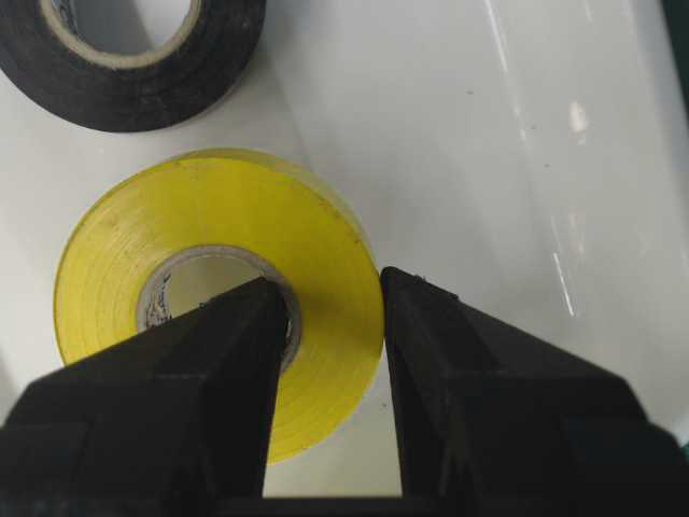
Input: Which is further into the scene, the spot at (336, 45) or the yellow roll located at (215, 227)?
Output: The spot at (336, 45)
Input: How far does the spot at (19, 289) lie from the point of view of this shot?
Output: About 187 mm
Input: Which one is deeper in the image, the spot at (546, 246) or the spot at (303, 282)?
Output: The spot at (546, 246)
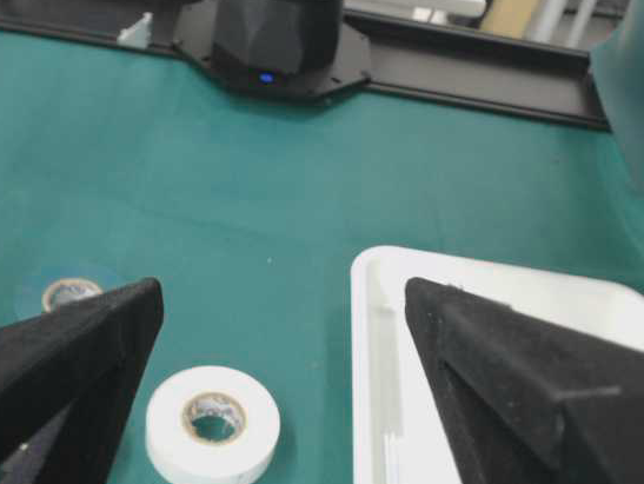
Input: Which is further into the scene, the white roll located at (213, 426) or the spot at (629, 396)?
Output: The white roll located at (213, 426)
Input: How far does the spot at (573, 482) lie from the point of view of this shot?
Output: About 84 mm
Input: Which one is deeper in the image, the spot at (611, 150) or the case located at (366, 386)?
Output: The spot at (611, 150)
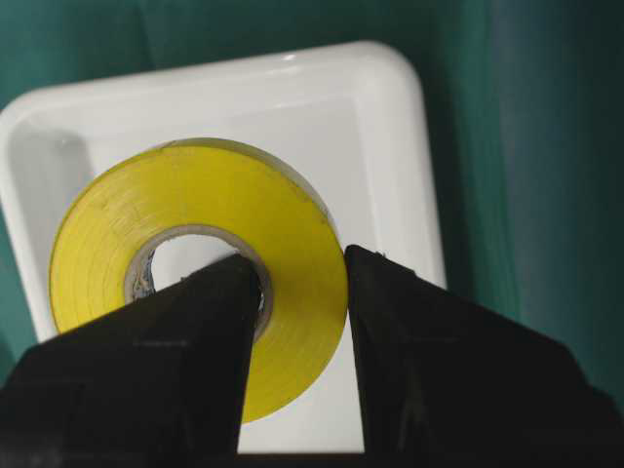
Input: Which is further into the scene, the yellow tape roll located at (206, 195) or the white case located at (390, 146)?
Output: The white case
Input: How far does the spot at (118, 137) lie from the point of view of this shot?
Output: About 353 mm
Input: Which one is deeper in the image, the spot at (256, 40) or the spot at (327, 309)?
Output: The spot at (256, 40)
